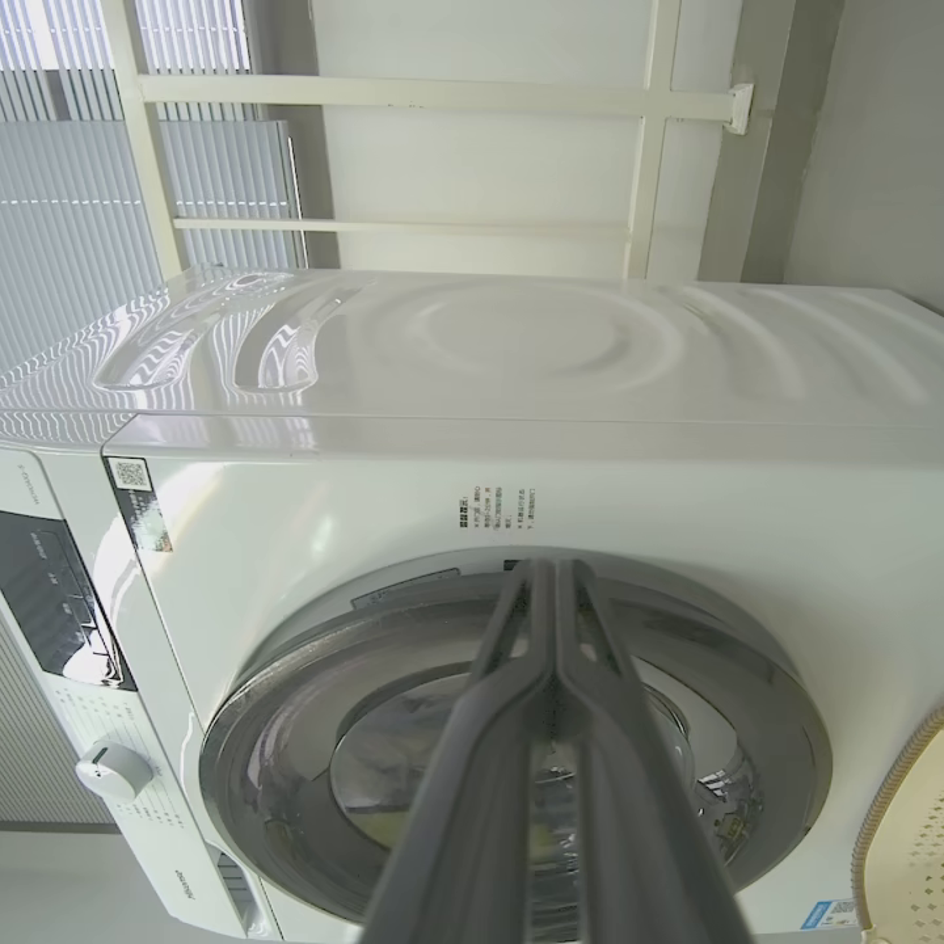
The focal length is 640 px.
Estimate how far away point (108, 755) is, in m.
0.496
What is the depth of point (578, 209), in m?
1.046
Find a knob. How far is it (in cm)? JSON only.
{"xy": [114, 771], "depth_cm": 49.7}
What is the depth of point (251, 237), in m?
1.054
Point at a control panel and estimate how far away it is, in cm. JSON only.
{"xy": [42, 590], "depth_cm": 41.8}
